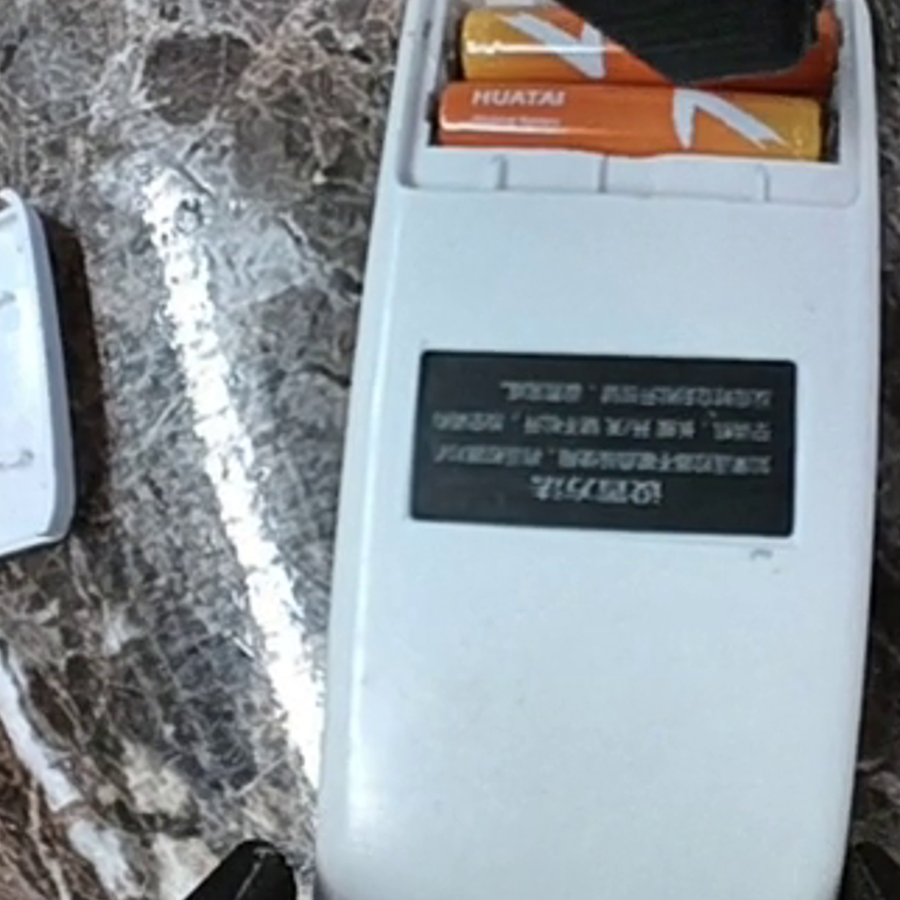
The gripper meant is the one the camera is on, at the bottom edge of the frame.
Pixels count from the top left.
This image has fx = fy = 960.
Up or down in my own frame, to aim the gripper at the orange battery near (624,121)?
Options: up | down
up
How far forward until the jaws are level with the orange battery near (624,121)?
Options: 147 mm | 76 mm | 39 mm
39 mm
